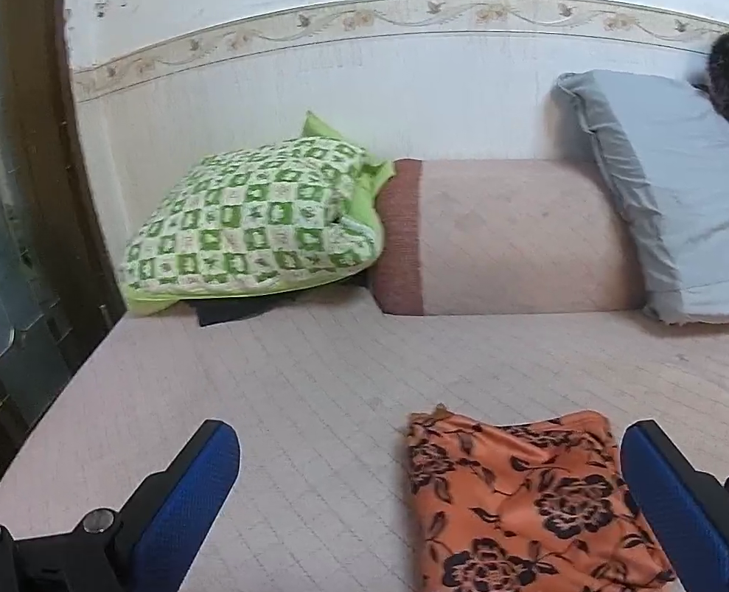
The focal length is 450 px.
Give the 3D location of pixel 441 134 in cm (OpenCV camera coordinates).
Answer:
(17.4, -37.8, 100.4)

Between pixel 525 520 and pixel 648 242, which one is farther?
pixel 648 242

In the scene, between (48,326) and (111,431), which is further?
(48,326)

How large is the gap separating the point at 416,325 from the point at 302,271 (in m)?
0.222

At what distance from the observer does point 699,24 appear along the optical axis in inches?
28.51

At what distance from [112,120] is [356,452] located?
1160 mm

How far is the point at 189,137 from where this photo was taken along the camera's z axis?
110.5 centimetres

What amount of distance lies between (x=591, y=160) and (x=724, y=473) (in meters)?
0.762

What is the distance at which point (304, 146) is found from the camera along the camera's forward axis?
2.908 ft

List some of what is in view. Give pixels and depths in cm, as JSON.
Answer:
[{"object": "pink bolster", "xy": [502, 237], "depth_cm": 78.4}, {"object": "grey-blue pillow", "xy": [679, 199], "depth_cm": 63.0}, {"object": "green checked pillow", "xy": [258, 223], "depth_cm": 71.5}]

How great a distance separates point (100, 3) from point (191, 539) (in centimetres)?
142.8

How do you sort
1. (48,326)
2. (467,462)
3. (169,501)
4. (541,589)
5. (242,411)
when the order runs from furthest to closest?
1. (48,326)
2. (242,411)
3. (467,462)
4. (541,589)
5. (169,501)

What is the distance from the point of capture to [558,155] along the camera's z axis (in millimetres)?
971

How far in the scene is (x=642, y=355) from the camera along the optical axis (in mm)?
629

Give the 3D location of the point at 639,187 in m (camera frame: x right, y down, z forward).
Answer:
(0.469, -0.190, 0.665)

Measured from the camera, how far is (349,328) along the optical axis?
79.2cm

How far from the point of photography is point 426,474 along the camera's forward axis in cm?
42.8

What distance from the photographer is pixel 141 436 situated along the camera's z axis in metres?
0.590
